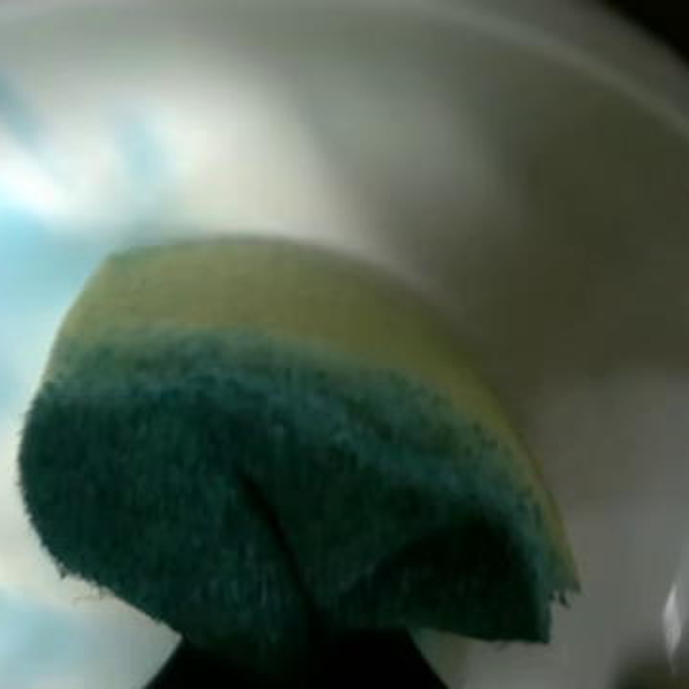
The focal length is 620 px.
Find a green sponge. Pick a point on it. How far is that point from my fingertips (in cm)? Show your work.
Where the fingertips would meet: pixel (294, 566), depth ≈ 9.5 cm
Green sponge: pixel (280, 477), depth ≈ 7.0 cm
Ahead = object depth − fingertip depth = 7.0 − 9.5 = -2.5 cm
Right of the fingertips ≈ -0.1 cm
Down from the fingertips ≈ -1.9 cm
Distance = √(ahead² + right² + down²) = √((-2.5)² + (-0.1)² + (-1.9)²) = 3.1 cm
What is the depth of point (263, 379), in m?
0.069
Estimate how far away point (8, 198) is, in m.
0.075
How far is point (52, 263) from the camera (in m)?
0.079
